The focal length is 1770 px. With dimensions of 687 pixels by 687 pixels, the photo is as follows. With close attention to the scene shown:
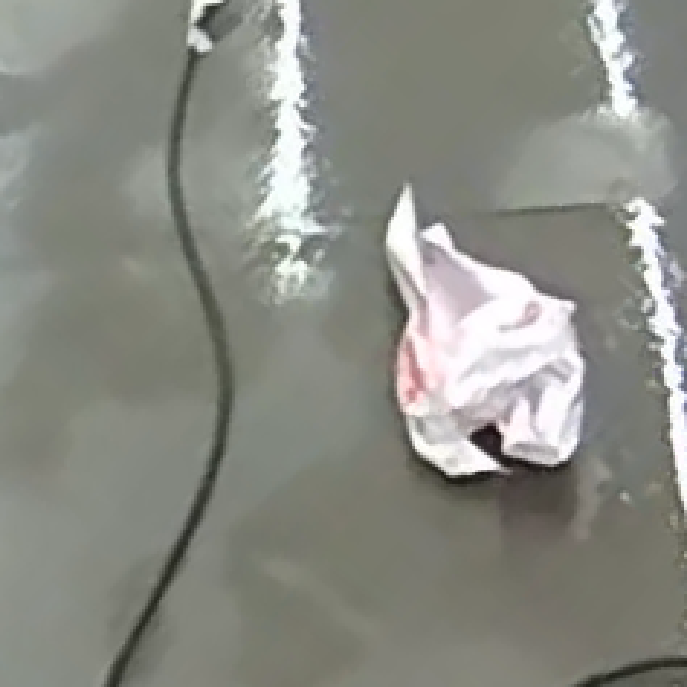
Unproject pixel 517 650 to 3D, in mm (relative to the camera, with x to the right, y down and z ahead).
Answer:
(99, 176, 1000)

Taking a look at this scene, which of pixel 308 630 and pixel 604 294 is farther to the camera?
pixel 604 294

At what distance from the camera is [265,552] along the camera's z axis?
1.015 metres

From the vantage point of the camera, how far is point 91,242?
3.992 ft

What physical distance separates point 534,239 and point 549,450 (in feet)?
0.647

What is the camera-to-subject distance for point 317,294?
3.744ft

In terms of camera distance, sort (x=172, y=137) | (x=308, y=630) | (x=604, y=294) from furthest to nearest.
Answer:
(x=172, y=137)
(x=604, y=294)
(x=308, y=630)

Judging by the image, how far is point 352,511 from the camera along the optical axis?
3.377 feet

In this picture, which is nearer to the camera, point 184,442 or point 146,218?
point 184,442

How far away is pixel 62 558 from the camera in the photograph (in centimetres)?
101.6

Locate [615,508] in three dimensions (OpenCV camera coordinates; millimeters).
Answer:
(160, 97, 1028)

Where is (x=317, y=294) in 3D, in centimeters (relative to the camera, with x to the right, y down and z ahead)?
(-1.6, -3.1, 114.1)

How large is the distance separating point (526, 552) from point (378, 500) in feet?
0.302

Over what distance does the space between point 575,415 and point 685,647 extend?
0.151 metres

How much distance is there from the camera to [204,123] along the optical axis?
4.163 feet

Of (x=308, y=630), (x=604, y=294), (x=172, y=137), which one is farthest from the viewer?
(x=172, y=137)

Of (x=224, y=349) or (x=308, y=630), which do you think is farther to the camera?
(x=224, y=349)

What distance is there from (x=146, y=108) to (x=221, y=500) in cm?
35.7

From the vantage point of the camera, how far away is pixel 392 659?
0.995 metres

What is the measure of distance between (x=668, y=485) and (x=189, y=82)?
47.7 cm

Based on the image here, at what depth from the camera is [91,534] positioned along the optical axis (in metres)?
1.026

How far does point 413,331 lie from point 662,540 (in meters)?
0.198

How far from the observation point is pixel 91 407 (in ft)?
3.622
